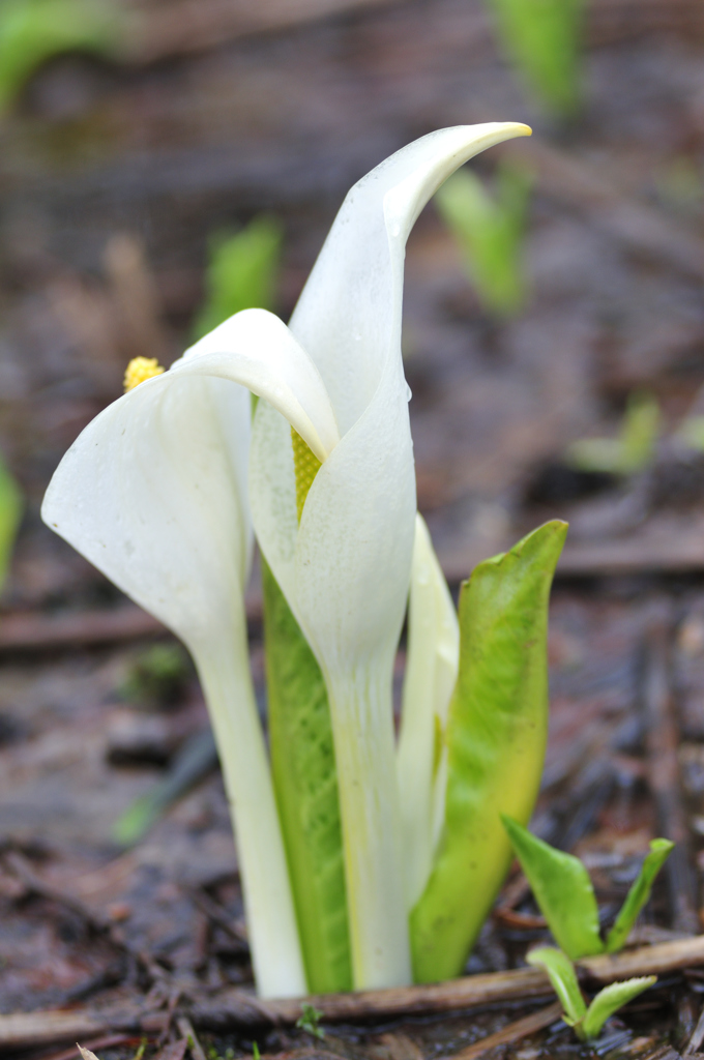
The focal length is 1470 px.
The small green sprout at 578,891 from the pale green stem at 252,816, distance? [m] 0.071 m
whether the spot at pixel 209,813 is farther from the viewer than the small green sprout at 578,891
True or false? true
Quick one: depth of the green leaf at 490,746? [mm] 304 mm
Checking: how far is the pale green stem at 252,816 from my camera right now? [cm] 31.6 cm
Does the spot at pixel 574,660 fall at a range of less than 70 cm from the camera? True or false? true
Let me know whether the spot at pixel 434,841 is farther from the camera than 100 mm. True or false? true
